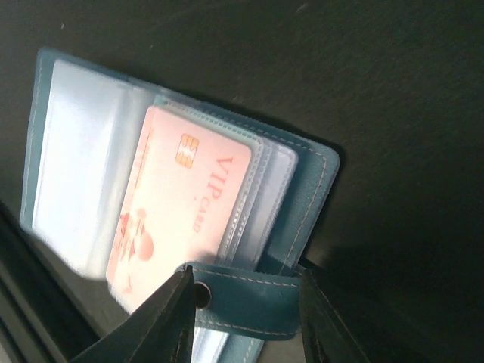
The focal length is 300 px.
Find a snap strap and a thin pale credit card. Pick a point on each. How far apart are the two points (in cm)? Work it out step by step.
Snap strap: pixel (239, 302), depth ≈ 9.5 cm
Thin pale credit card: pixel (189, 170), depth ≈ 10.9 cm
Offset in the image plane ≈ 4.7 cm
Depth offset = 10.9 − 9.5 = 1.4 cm
Straight-line distance = √(offset in the image plane² + depth offset²) = √(4.7² + 1.4²) = 4.9 cm
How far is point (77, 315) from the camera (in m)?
0.180
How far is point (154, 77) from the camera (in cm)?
13.7
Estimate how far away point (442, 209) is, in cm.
8.2
